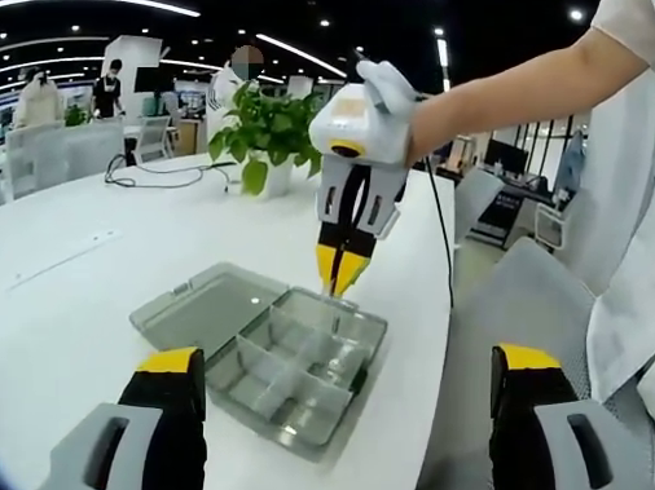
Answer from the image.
### Which has the lower depth value, the point at x=359, y=269 or the point at x=574, y=199? Reply in plain English.
Out of the point at x=359, y=269 and the point at x=574, y=199, closest to the camera is the point at x=359, y=269.

### Along the viewing direction, how far away is the point at x=566, y=238? Measure in millimeters. Reply in plain English.
The distance between the lens and the point at x=566, y=238 is 1590mm.

### Which is the closer of the two, the point at x=332, y=309 or the point at x=313, y=269? Reply in plain English.
When the point at x=332, y=309 and the point at x=313, y=269 are compared by distance to the camera, the closer is the point at x=332, y=309.

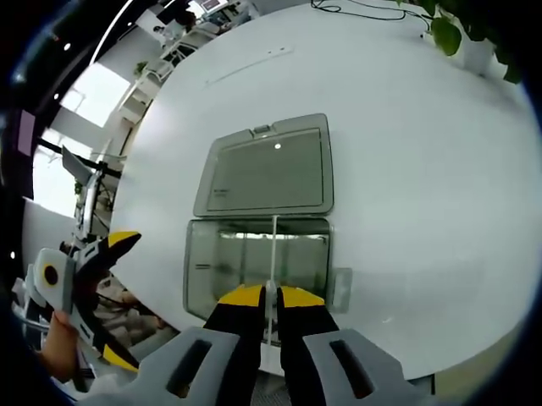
### Which has the lower depth value, the point at x=166, y=73 or the point at x=335, y=110? Reply in plain English.
Out of the point at x=166, y=73 and the point at x=335, y=110, closest to the camera is the point at x=335, y=110.

### Along the viewing direction, how far away is the point at x=385, y=115? Measure in millimeters. Reply in plain English.
The distance between the lens and the point at x=385, y=115 is 168mm.

### Which is the closer of the two, the point at x=412, y=293 or the point at x=197, y=266? Reply in plain English.
When the point at x=412, y=293 and the point at x=197, y=266 are compared by distance to the camera, the closer is the point at x=412, y=293.

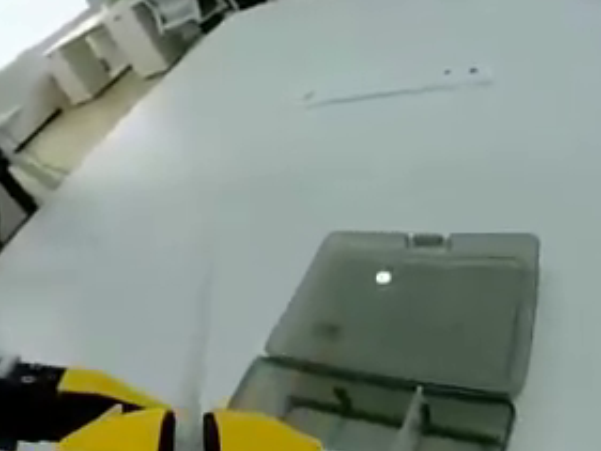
### Which has the lower depth value, the point at x=522, y=340 or the point at x=31, y=5? Reply in plain English.
Out of the point at x=522, y=340 and the point at x=31, y=5, closest to the camera is the point at x=522, y=340.

### Along the viewing direction, how far away is the point at x=527, y=169? Measure in millimeters. Reply in plain English.
The distance between the lens and the point at x=527, y=169 is 352mm.

### Which is the closer of the two, the point at x=176, y=86 or the point at x=285, y=405? Reply in plain English.
When the point at x=176, y=86 and the point at x=285, y=405 are compared by distance to the camera, the closer is the point at x=285, y=405.

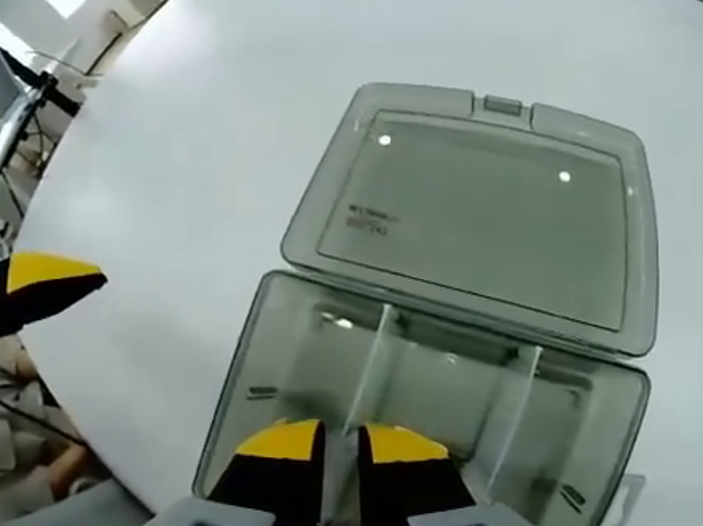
### Which has the lower depth value, the point at x=276, y=115 or the point at x=113, y=110? Reply in plain English.
Out of the point at x=276, y=115 and the point at x=113, y=110, closest to the camera is the point at x=276, y=115.

### Along the viewing direction, how far away is the point at x=589, y=480? Measure in millimeters. Reply in plain English.
The distance between the lens and the point at x=589, y=480 is 104mm.

### Which is the closer of the two, the point at x=286, y=463 or the point at x=458, y=337? Reply in plain English.
When the point at x=286, y=463 and the point at x=458, y=337 are compared by distance to the camera, the closer is the point at x=286, y=463.

